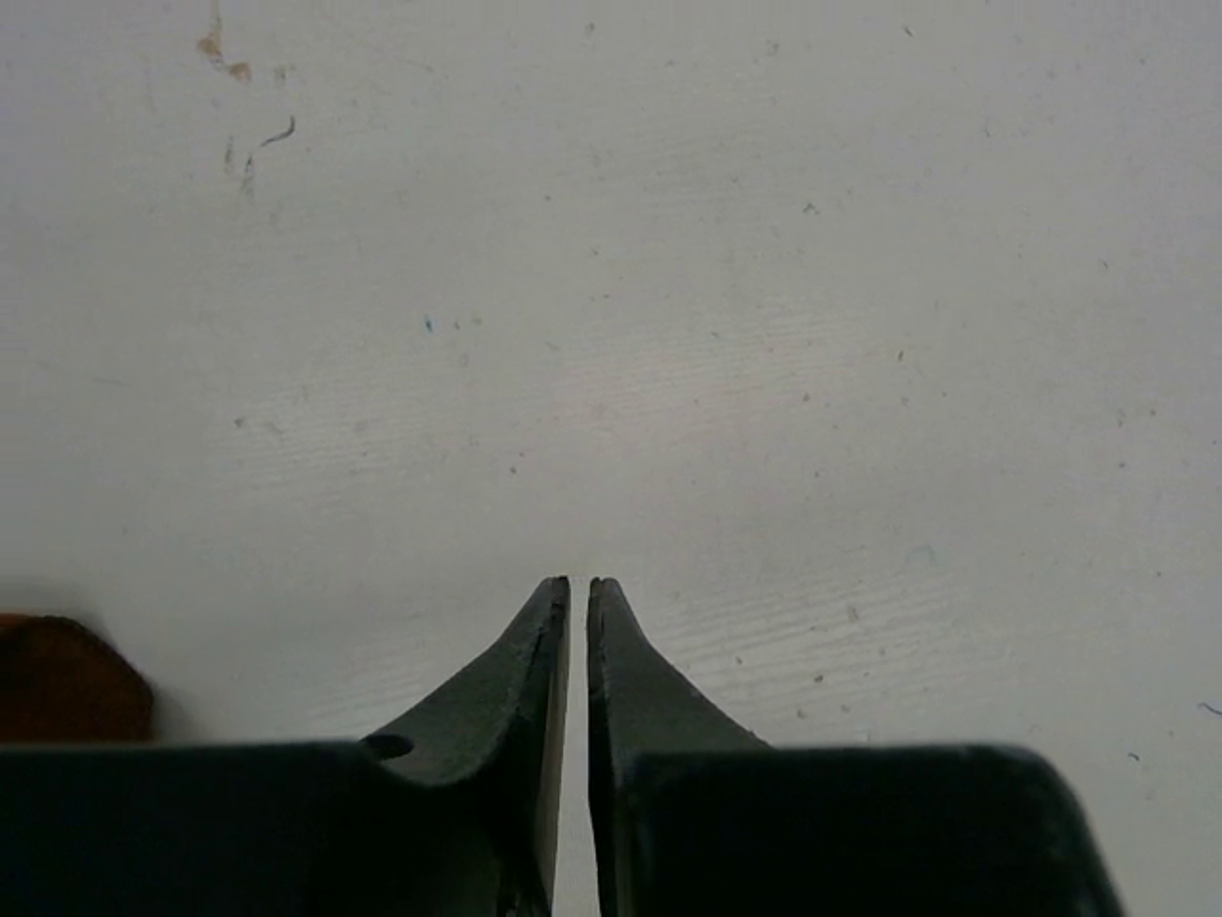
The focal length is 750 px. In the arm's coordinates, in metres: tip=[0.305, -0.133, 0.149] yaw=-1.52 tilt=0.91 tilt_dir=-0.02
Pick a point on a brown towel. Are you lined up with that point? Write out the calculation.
Brown towel: at (69, 688)
Spot straight below the gripper: (566, 552)
Gap right in the image ≈ -0.171 m
Gap up in the image ≈ -0.045 m
Image right, in the arm's axes = (cos(yaw), sin(yaw)) = (cos(-1.52), sin(-1.52)) = (0.051, -0.999)
Image up, in the arm's axes = (-sin(yaw), cos(yaw)) = (0.999, 0.051)
Move = gap right × image right + gap up × image up = -0.171 × (0.051, -0.999) + (-0.045) × (0.999, 0.051) = (-0.054, 0.169) m
New position = tip + move = (0.305, -0.133) + (-0.054, 0.169) = (0.251, 0.036) m
Distance to move = √((-0.054)² + 0.169²) = 0.177 m
Lined up (within 0.02 m)? 0.177 ≥ 0.02, so no
